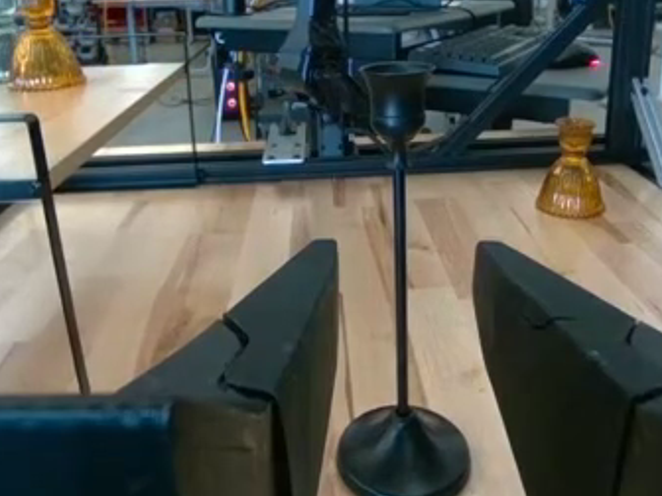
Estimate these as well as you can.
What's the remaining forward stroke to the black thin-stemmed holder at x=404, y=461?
13.7 cm

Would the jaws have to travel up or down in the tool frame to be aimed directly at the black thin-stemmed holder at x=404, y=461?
down

